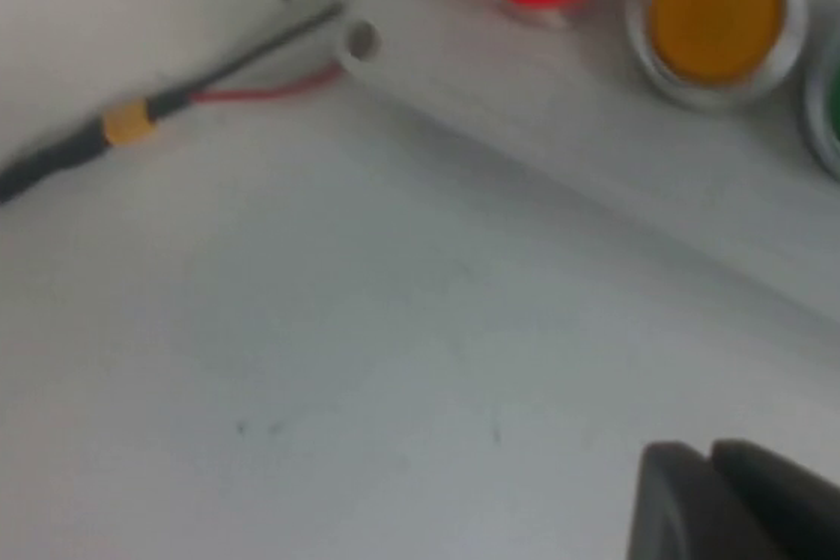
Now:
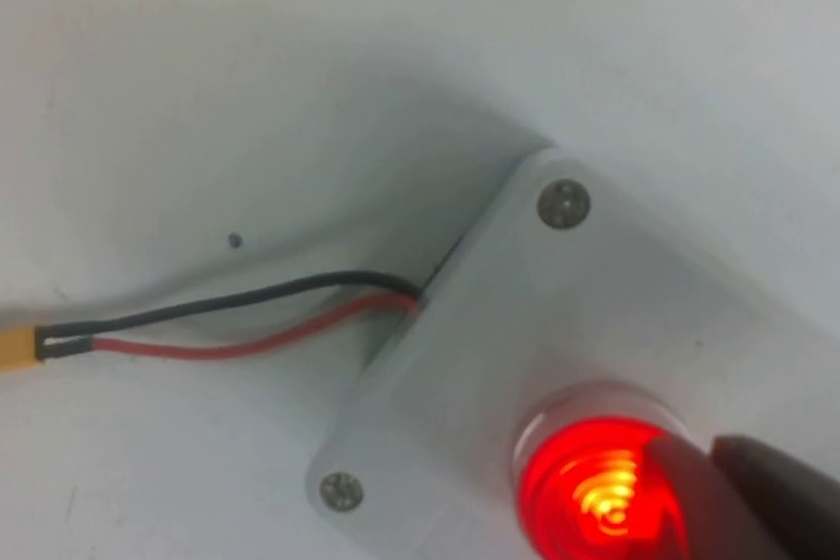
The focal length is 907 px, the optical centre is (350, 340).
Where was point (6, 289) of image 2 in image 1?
[123, 76]
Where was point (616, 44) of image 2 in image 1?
out of view
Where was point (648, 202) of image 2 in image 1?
out of view
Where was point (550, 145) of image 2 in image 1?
out of view
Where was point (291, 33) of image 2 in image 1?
out of view
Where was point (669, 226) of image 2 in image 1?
out of view
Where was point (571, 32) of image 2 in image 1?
out of view
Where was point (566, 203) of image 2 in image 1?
out of view
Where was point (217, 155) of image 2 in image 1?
out of view
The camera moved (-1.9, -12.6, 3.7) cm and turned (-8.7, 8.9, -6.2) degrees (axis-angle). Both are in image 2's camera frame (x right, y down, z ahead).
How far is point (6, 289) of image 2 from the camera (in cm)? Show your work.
In image 1: (123, 76)
Lens distortion: small
Corrected for the turn = (123, 76) rotated by (8.7, -8.9, 6.2) degrees = (-12, -135)
Parallax in y = -135 - 289 = -424 px
Pixels from centre = -135 - 340 = -475 px
Depth = (focal length * move down - pixels from centre * move ahead) / parallax = (907 * (-12.6) - (-475) * 3.7) / (-424) = (-11428.2 - (-1757.5)) / (-424) = -9670.7 / (-424) = 22.8 cm
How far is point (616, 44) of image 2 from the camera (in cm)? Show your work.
In image 1: out of view, so can't triangulate
Depth by eye ≈ 19.2 cm
